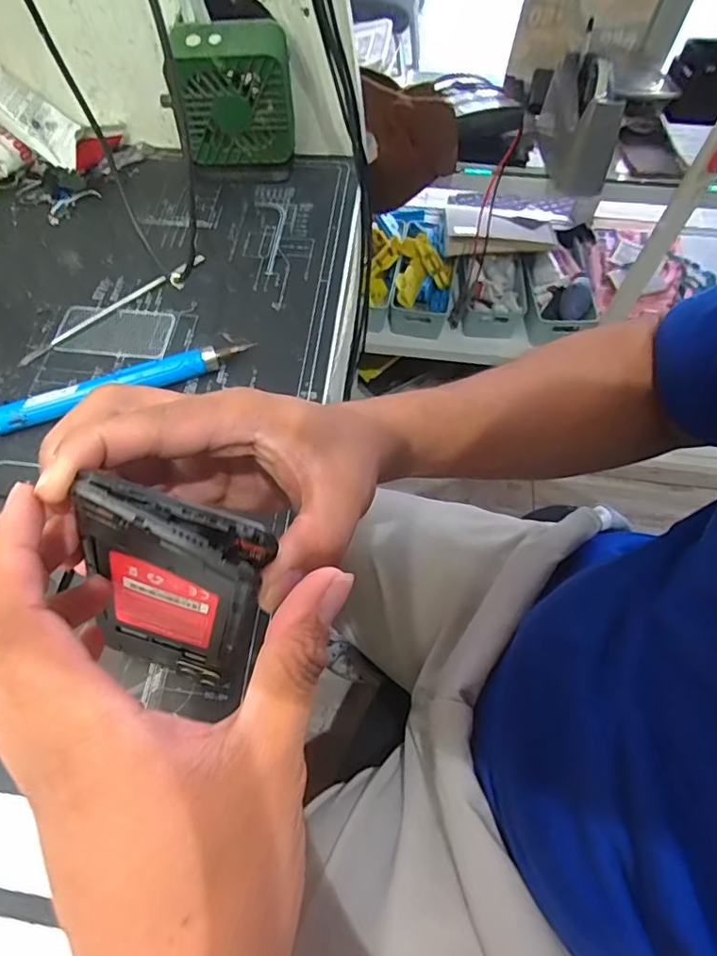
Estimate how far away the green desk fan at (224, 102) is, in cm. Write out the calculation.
Endpoints: (231, 21), (231, 168)
Real size ≈ 12.6 cm
Apparent size = 168 - 21 = 147 px
Focal length ≈ 560 px
Depth = focal length * real size / apparent size = 560 * 12.6 / 147 = 48.0 cm
